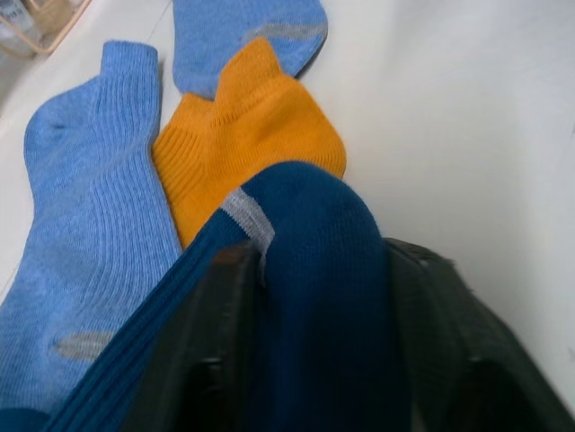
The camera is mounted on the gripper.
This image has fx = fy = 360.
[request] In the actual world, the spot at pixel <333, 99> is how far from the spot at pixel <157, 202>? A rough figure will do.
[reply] Roughly 81 millimetres.
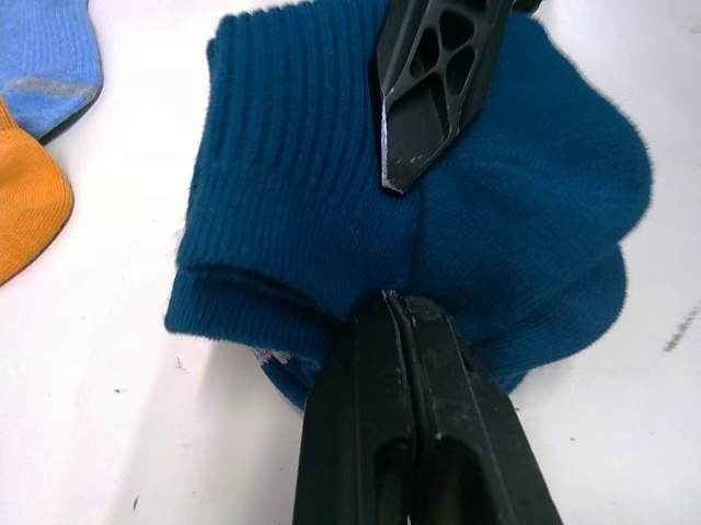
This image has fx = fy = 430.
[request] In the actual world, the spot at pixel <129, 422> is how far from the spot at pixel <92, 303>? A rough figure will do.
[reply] Roughly 43 millimetres.
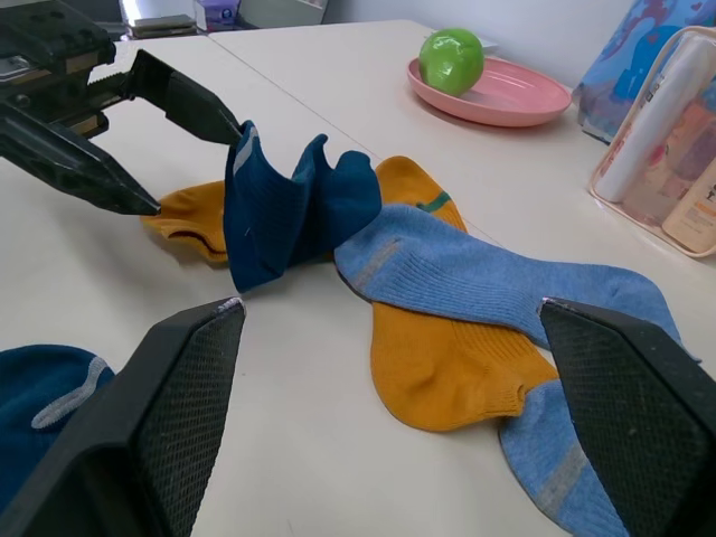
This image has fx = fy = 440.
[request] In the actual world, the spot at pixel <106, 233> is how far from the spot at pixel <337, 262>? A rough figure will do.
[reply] Roughly 146 millimetres.
